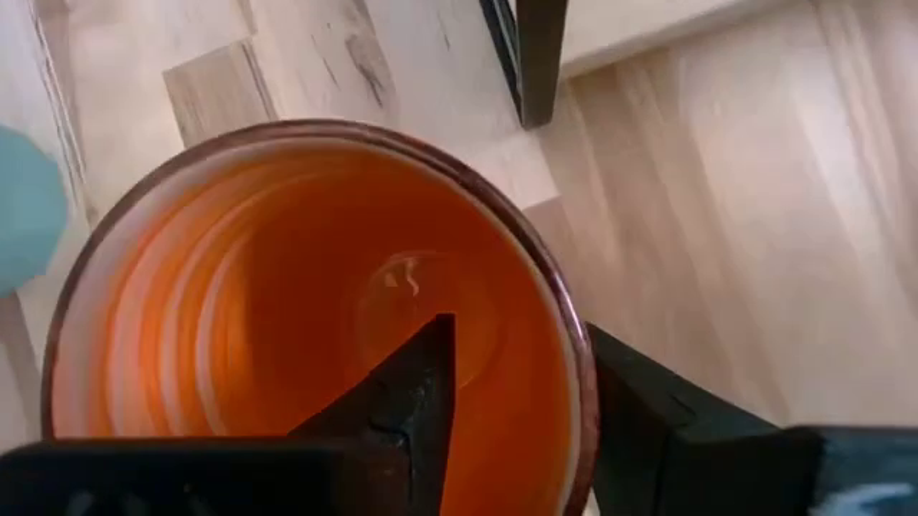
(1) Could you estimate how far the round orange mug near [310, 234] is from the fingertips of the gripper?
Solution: 5.8 cm.
